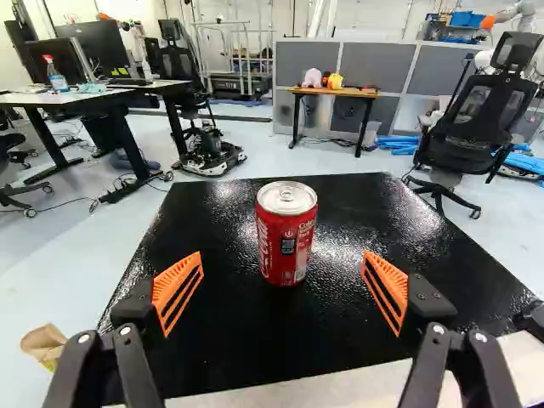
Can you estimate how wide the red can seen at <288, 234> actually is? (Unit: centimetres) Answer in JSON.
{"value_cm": 5.3}
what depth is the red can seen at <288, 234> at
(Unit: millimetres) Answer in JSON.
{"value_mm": 182}
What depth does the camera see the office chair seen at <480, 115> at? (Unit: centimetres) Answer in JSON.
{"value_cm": 122.5}
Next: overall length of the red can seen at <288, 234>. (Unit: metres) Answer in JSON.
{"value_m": 0.115}
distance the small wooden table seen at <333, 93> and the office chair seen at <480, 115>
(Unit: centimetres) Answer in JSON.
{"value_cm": 135.9}
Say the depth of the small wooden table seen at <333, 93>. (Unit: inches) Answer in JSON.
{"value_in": 86.1}
